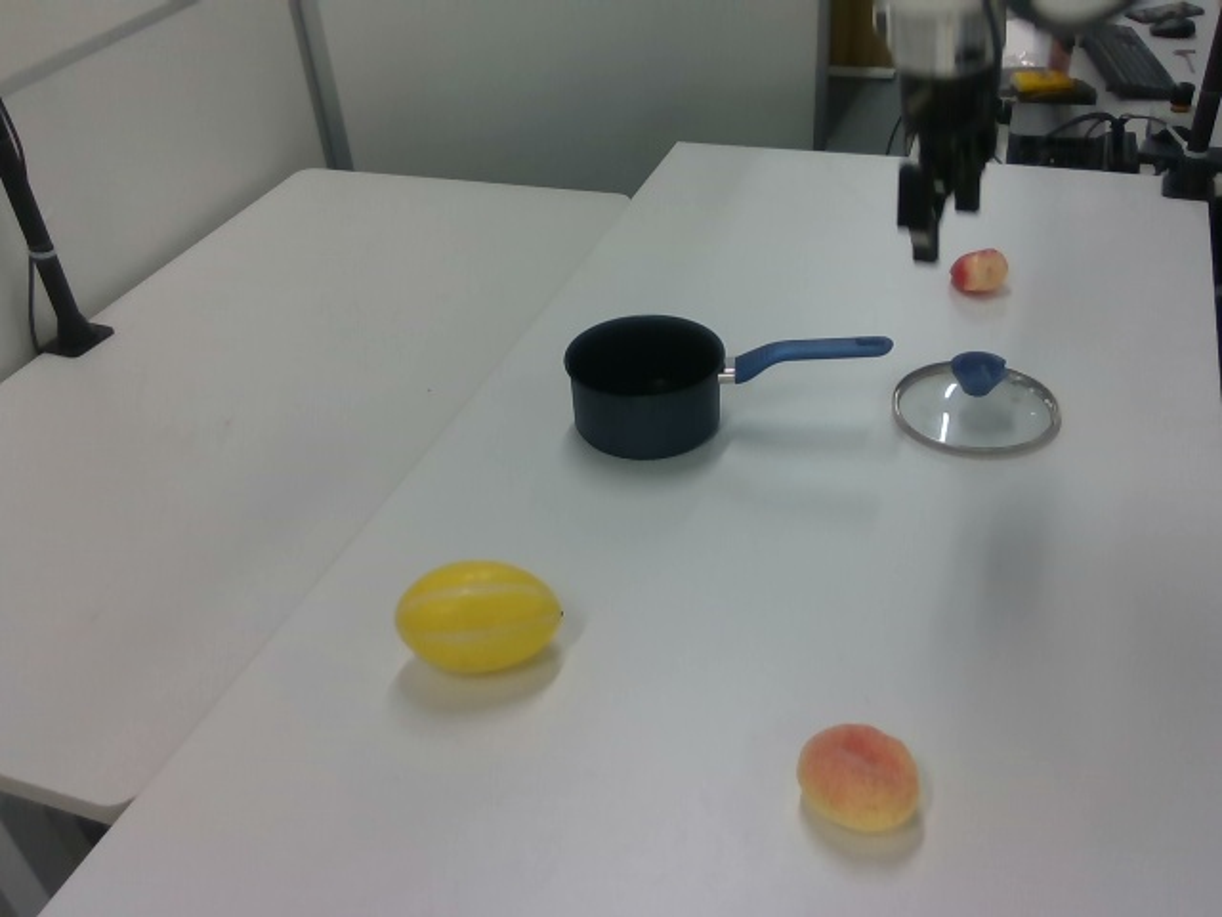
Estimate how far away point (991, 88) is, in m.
0.93
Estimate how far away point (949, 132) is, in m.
0.94
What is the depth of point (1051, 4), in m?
0.77
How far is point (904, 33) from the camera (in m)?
0.90
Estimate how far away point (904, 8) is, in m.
0.89
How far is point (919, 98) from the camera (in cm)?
93.1
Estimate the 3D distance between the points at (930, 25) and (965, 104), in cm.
7.3
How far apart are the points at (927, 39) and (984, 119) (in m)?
0.09
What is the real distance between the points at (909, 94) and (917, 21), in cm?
6.5
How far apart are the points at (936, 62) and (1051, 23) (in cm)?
11.2
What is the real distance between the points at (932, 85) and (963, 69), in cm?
2.6
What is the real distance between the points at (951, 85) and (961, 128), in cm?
3.9
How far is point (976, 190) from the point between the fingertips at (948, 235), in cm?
5.0
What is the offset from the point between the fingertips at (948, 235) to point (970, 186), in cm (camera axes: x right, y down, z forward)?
2.2, -4.6, 0.6
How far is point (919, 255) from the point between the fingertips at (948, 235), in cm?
5.6
